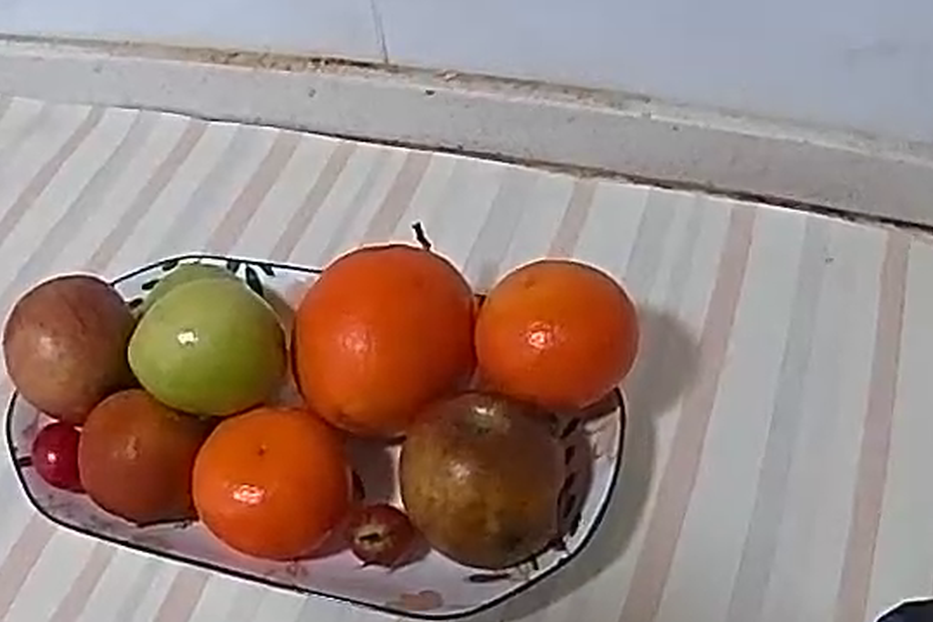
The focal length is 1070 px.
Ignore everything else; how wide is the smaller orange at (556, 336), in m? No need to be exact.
Around 0.06 metres, I'd say.

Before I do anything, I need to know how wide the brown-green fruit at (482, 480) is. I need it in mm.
Approximately 62 millimetres.

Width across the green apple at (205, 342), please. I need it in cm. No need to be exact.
Looks like 6 centimetres.

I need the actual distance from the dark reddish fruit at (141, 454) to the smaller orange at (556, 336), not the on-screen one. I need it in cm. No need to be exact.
Around 17 centimetres, point to point.

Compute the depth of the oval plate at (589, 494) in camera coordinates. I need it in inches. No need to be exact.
Roughly 16 inches from the viewpoint.

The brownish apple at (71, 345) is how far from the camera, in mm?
Somewhere near 432 millimetres.

